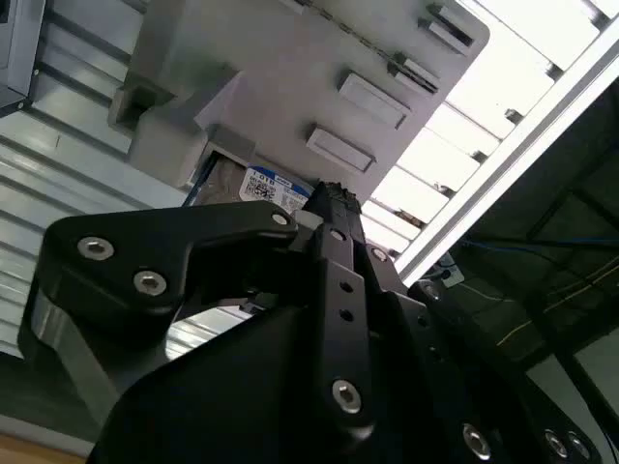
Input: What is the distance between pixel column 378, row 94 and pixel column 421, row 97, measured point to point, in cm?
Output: ~3.5cm.
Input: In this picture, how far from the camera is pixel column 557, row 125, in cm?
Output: ~30.7cm.
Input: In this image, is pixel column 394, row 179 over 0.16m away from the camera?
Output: Yes.
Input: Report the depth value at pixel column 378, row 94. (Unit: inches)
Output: ~11.1in.
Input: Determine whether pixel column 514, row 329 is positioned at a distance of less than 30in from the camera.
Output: No.
